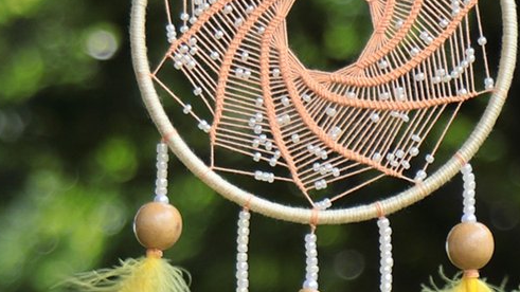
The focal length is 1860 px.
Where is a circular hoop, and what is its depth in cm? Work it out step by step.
Position in the image: (375, 204)
Edges: (130, 46), (515, 33)
Apparent span = √((515 − 130)² + (46 − 33)²) = 385 px
Physical span ≈ 12.8 cm
Distance from the camera = focal length × physical span / apparent span = 1860 × 12.8 / 385 = 61.8 cm
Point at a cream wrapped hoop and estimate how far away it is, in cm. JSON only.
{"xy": [257, 68], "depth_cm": 63.8}
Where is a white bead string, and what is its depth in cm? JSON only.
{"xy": [386, 271], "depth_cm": 61.7}
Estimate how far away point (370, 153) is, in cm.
64.6
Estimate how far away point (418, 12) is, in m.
0.641
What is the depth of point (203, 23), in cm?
63.5
